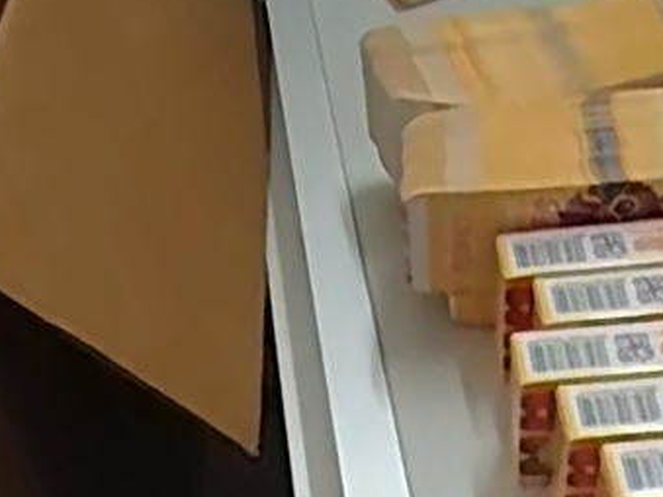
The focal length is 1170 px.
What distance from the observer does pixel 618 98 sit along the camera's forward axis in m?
0.447

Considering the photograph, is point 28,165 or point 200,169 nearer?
point 28,165

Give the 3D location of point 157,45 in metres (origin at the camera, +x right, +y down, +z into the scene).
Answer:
(-0.086, -0.100, 0.576)

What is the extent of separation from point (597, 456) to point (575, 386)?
2.4 cm

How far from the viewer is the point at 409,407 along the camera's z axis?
463mm

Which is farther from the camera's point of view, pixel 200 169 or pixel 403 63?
pixel 200 169

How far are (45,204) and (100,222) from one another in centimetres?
3.4

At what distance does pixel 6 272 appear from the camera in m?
0.516

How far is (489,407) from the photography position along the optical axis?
0.466 meters

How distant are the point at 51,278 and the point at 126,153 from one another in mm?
67

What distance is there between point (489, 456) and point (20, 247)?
221 mm

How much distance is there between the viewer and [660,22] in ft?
1.564

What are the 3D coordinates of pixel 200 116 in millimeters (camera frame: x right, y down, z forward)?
(-66, -67, 589)

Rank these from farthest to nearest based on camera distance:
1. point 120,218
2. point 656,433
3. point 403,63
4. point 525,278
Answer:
point 120,218 > point 403,63 > point 525,278 > point 656,433

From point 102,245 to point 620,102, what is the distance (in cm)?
24.5

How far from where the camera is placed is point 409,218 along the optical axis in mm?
433

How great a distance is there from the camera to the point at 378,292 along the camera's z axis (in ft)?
1.629

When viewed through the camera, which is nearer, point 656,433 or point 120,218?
point 656,433

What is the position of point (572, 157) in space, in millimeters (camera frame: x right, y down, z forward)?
(87, -33, 421)

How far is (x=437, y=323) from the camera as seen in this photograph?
19.18 inches

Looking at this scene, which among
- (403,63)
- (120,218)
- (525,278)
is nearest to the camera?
(525,278)

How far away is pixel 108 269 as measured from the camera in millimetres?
556
